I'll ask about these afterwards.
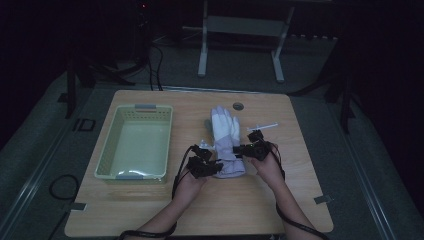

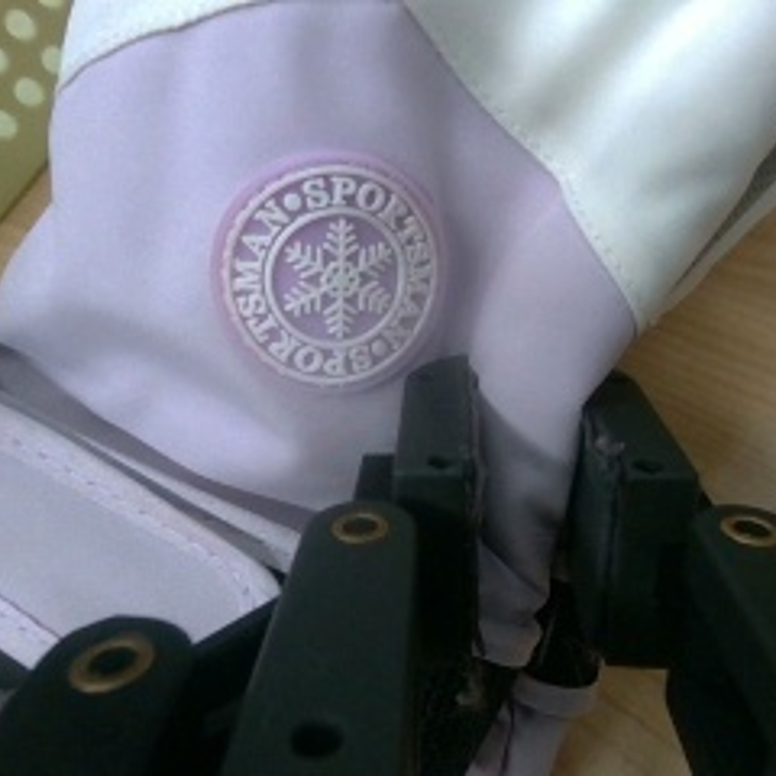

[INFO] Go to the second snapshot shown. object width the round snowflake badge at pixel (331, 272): 27 millimetres
